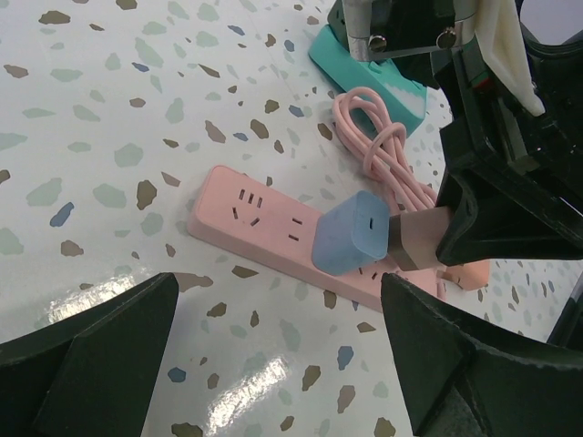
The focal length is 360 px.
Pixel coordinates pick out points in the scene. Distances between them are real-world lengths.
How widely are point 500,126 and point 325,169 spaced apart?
0.194 meters

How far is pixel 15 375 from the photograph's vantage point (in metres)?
0.061

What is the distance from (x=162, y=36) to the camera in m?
0.272

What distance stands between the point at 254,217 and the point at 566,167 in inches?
6.18

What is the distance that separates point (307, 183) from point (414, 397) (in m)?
0.207

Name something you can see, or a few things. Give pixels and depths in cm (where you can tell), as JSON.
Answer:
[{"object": "strip", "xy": [255, 214], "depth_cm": 22.3}, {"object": "plug", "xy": [417, 238], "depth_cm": 22.3}, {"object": "blue charger", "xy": [353, 241], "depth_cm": 20.3}, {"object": "coiled pink cable", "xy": [378, 155]}]

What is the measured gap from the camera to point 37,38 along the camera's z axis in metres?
0.220

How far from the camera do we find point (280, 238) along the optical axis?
0.226 meters

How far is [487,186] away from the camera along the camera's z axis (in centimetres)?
14.6

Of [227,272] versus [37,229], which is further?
[227,272]

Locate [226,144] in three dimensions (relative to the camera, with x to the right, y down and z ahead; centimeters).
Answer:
(-5.3, -5.8, 26.6)

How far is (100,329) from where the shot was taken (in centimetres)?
8.8

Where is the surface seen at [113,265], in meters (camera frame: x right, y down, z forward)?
(-0.102, 0.024, 0.195)

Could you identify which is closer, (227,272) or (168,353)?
(168,353)

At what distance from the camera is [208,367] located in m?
0.201

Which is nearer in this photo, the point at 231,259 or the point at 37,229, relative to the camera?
the point at 37,229

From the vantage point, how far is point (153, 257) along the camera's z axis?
0.682 feet

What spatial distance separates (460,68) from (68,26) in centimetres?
24.6
